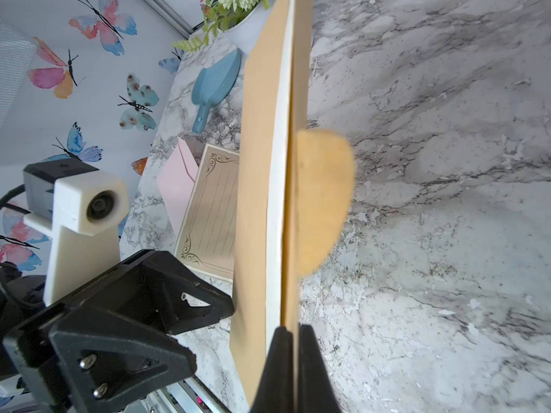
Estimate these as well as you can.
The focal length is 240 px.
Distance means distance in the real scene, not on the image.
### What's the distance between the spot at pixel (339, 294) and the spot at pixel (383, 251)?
65 millimeters

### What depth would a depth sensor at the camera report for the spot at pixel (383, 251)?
250 millimeters

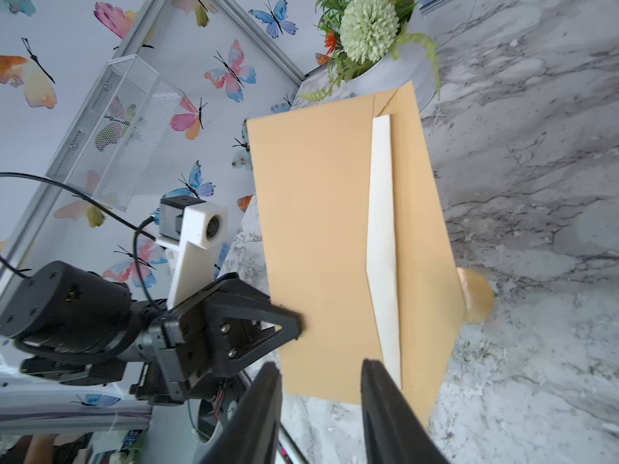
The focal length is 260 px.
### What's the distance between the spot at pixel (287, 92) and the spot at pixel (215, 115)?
254 millimeters

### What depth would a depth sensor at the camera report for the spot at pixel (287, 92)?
863 millimeters

